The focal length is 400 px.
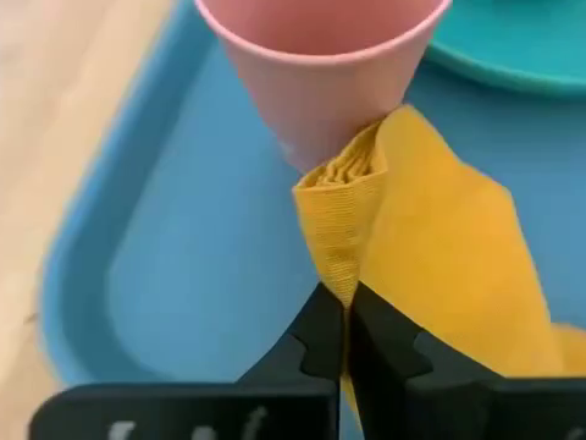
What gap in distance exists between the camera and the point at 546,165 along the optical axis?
20.1 cm

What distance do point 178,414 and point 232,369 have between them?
15.6 cm

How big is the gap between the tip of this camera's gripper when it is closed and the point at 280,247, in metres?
0.09

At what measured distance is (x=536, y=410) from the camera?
0.04 metres

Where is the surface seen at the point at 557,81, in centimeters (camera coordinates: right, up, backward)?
(11.8, 6.2, -17.3)

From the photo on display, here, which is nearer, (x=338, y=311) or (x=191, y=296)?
(x=338, y=311)

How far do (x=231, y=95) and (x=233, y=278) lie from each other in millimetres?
106

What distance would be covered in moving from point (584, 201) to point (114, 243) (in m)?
0.24

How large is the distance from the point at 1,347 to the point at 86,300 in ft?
0.15

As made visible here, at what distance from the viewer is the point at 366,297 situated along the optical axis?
0.09 metres

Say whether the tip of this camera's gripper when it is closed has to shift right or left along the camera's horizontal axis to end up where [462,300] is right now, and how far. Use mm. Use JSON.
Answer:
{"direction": "right", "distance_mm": 56}

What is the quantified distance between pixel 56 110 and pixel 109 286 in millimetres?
116

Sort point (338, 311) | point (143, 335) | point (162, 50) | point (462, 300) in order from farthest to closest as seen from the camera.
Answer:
point (162, 50), point (143, 335), point (462, 300), point (338, 311)

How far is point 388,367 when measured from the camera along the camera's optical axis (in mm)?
65

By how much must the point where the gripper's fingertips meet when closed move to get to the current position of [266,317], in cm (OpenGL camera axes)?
(-2.5, -2.6, -8.0)

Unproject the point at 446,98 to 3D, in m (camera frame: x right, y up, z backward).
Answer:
(0.085, 0.067, -0.216)

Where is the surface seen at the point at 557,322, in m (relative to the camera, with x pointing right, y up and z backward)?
(0.123, -0.047, -0.179)

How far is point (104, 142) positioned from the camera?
0.21 meters

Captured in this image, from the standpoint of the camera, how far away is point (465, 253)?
0.16 meters

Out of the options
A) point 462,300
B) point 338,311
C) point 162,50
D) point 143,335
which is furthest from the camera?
point 162,50

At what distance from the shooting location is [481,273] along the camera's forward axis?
161 mm

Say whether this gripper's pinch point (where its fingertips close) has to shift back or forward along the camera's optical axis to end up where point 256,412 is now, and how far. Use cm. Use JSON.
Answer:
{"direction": "back", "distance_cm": 7.4}

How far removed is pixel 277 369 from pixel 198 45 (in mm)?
227

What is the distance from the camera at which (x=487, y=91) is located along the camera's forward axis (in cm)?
21.6

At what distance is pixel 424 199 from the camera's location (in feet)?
0.53

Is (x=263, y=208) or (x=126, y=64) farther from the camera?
(x=126, y=64)

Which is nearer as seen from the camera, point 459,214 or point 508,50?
point 459,214
